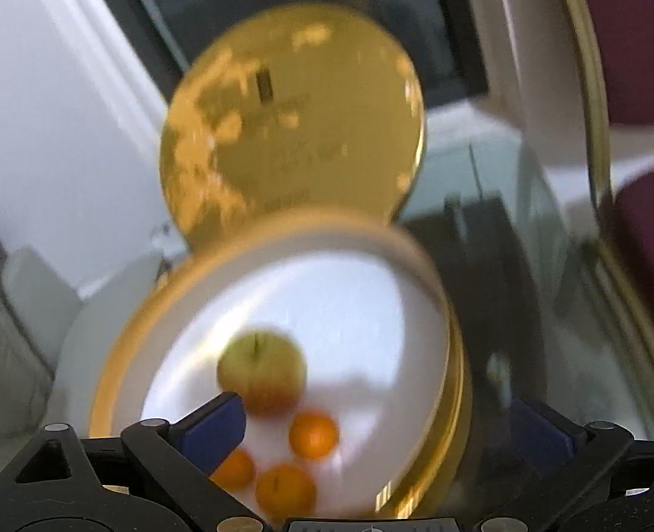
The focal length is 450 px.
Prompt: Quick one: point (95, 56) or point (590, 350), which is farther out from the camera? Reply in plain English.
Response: Measured from the camera, the farther of point (590, 350) and point (95, 56) is point (95, 56).

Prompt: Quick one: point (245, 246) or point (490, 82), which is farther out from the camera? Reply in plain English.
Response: Measured from the camera, the farther of point (490, 82) and point (245, 246) is point (490, 82).

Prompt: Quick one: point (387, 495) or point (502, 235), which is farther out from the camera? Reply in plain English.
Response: Measured from the camera, the farther of point (502, 235) and point (387, 495) is point (502, 235).

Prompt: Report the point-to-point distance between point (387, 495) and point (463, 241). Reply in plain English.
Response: A straight line from point (387, 495) to point (463, 241) would be 378 millimetres long.

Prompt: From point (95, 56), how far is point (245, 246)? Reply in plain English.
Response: Going straight from point (95, 56) to point (245, 246) covers 355 millimetres.

